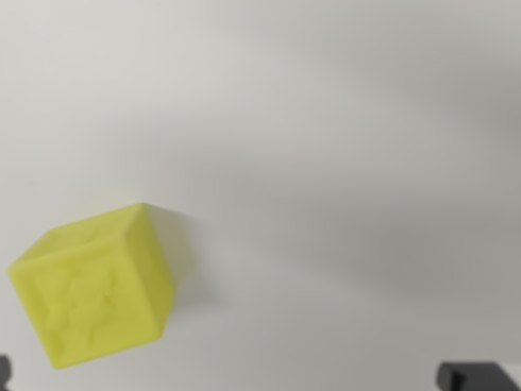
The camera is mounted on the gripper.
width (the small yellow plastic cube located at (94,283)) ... 7.2 cm.
